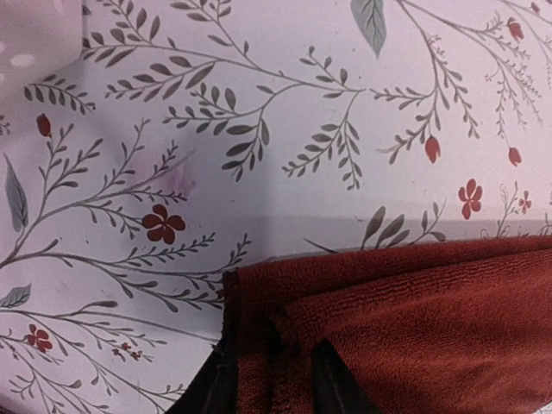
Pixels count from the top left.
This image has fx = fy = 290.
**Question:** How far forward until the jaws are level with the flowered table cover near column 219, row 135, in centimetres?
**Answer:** about 3.5 centimetres

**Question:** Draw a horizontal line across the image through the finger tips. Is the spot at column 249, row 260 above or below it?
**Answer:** above

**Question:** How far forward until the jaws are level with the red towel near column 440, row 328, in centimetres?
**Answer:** about 0.7 centimetres

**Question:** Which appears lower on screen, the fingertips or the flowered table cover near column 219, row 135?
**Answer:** the fingertips

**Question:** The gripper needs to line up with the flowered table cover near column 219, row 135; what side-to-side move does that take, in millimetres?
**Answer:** left 19 millimetres

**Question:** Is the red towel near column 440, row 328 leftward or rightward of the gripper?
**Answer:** right

